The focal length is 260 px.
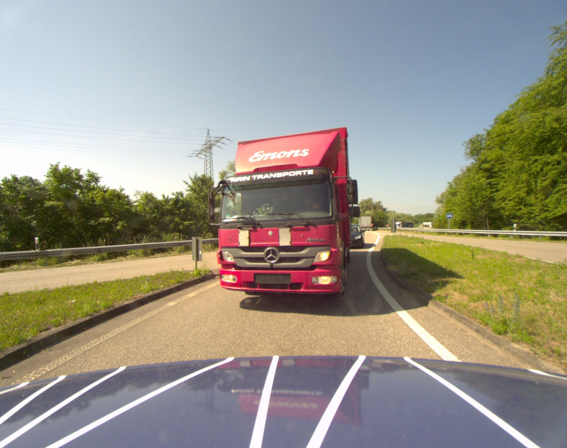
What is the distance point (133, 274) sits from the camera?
931cm

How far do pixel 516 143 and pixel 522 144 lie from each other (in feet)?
7.19

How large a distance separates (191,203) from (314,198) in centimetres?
2314

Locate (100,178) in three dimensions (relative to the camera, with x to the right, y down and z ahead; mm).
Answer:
(-12633, -3147, 17268)

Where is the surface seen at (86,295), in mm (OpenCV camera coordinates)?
(-4739, 1724, 5975)

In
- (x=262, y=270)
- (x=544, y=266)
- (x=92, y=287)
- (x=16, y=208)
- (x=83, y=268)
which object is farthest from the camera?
(x=16, y=208)

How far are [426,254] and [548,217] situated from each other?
76.6ft

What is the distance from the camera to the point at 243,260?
4.36 metres

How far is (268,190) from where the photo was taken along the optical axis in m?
4.40

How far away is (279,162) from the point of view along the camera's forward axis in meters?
4.77

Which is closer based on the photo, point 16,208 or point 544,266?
point 544,266

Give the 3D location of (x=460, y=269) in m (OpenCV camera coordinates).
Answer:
(5.40, 1.39, 7.92)

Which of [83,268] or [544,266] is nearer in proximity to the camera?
[544,266]

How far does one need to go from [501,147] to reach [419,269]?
37815 millimetres

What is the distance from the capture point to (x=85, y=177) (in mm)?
16719

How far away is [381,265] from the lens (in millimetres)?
9768

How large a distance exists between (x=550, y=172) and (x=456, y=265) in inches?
890

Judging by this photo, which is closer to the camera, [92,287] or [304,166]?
[304,166]

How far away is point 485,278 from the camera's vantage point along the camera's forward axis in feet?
21.0

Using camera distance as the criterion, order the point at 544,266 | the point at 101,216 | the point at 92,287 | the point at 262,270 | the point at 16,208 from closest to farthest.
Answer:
the point at 262,270 < the point at 92,287 < the point at 544,266 < the point at 16,208 < the point at 101,216

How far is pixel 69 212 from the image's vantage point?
54.5 feet

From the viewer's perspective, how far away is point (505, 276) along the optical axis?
21.5 ft

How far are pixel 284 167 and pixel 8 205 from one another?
20.3m
